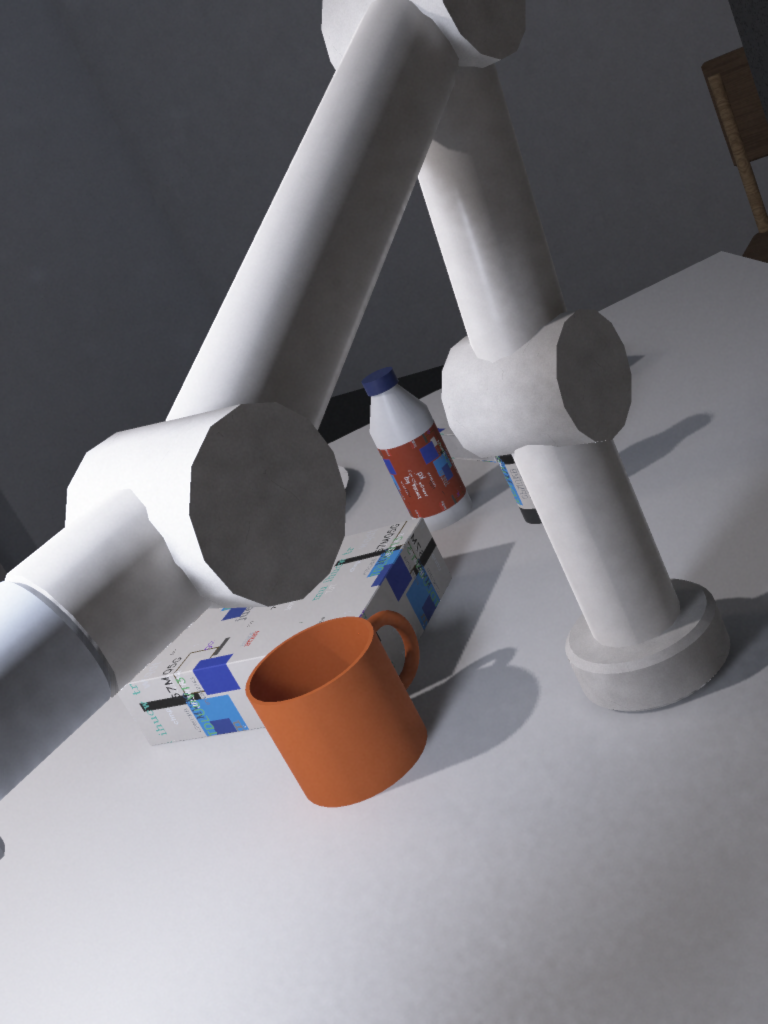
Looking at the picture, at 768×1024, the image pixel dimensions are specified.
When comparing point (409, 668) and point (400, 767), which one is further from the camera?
point (409, 668)

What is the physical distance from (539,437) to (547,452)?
14 mm

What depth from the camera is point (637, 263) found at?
12.973 feet

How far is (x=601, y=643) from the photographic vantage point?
663 mm

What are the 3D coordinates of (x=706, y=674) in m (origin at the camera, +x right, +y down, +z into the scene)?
(0.183, 0.092, 0.640)

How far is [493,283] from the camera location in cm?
57.9

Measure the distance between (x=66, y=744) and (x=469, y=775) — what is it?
0.439 m

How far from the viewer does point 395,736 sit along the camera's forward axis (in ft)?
2.280

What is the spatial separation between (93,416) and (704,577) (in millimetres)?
3799

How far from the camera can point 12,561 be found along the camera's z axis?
3.896 meters

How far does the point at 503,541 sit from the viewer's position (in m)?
0.934

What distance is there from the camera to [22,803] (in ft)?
2.959

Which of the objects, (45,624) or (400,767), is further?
(400,767)

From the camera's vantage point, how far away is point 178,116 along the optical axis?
4474 millimetres

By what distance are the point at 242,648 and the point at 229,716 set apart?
0.056 m

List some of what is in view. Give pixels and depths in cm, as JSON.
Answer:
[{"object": "mug", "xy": [344, 716], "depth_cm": 67.5}]

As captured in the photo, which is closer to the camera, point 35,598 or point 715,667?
point 35,598

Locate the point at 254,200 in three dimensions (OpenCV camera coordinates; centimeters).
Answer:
(-52.1, -125.2, 452.4)
